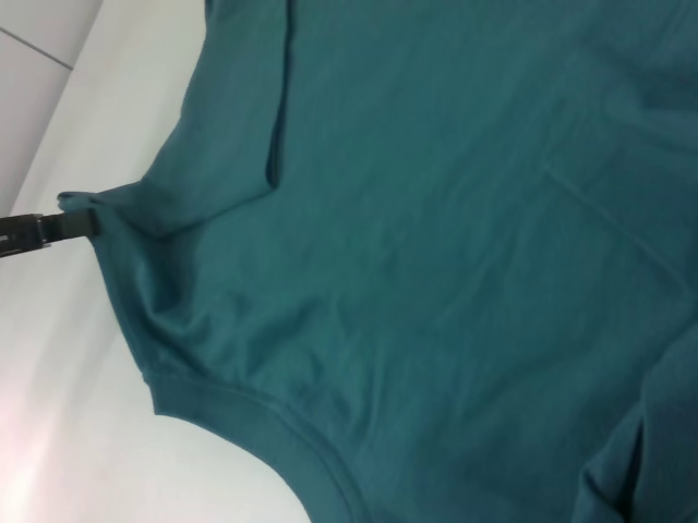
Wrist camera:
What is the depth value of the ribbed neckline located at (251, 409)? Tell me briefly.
Around 13.5 in.

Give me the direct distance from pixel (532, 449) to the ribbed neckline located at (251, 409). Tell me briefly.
approx 6.5 in

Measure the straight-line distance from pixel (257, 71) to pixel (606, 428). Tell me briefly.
Close to 13.4 in.

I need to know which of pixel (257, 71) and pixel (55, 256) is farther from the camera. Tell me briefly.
Pixel (55, 256) is farther.

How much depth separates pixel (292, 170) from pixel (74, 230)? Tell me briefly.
Around 2.6 in deeper.

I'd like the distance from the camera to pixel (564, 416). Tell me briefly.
8.7 in from the camera.

